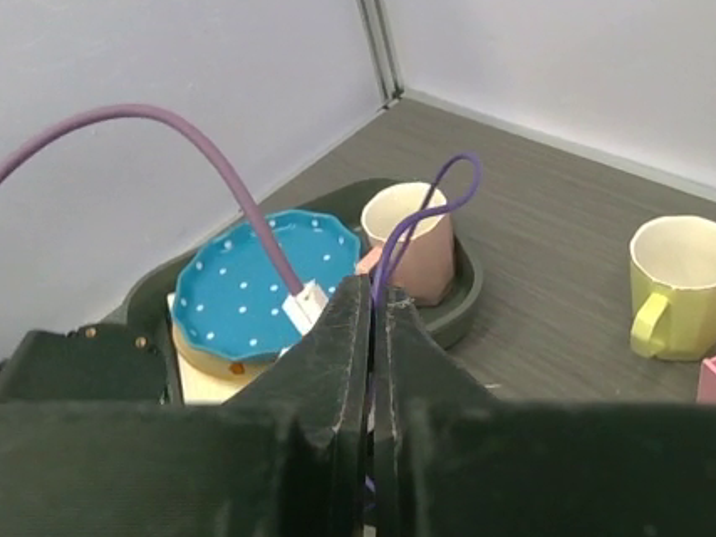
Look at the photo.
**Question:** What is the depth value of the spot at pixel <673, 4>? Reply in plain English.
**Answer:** About 61.6cm.

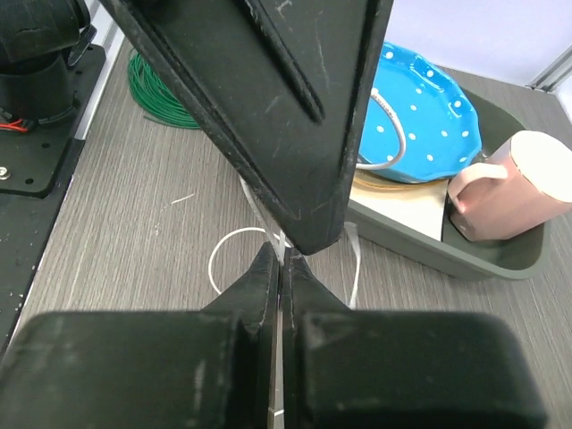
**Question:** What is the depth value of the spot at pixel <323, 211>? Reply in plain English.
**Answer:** About 9.4cm.

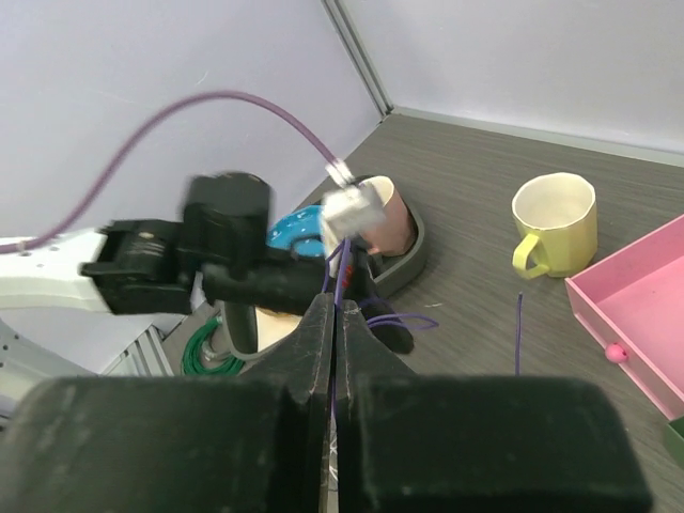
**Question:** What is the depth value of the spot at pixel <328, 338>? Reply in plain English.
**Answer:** About 10.1cm.

